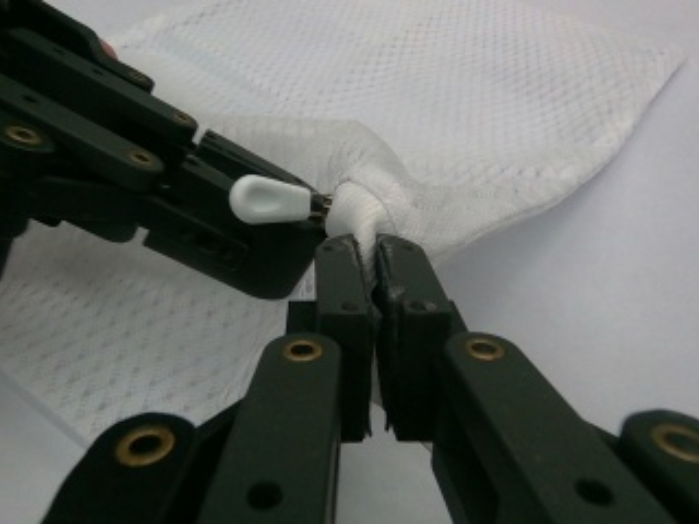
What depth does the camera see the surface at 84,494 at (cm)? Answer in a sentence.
From the viewpoint of this photo, the surface at 84,494 is 4.7 centimeters away.
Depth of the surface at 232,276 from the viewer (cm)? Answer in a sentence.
Along the camera's viewing axis, the surface at 232,276 is 11.4 centimeters out.
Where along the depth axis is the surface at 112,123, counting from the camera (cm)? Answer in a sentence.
In camera coordinates, the surface at 112,123 has a depth of 13.1 centimeters.
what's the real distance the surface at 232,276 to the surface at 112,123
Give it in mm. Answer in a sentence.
The distance of the surface at 232,276 from the surface at 112,123 is about 60 millimeters.
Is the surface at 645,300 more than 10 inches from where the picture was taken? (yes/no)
no
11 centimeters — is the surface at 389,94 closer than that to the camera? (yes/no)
no
